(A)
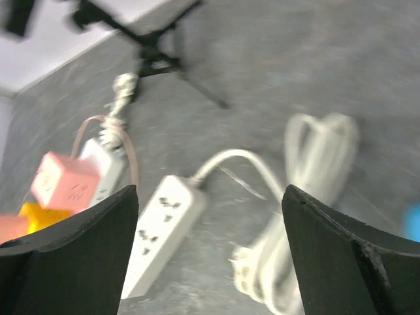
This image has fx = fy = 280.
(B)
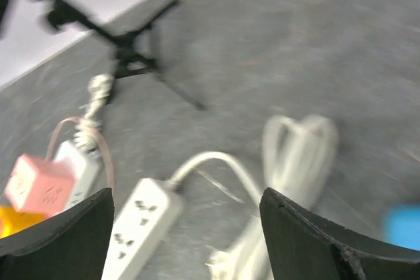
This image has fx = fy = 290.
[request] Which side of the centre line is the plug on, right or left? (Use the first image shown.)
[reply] left
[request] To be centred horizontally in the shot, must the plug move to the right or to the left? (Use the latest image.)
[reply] right
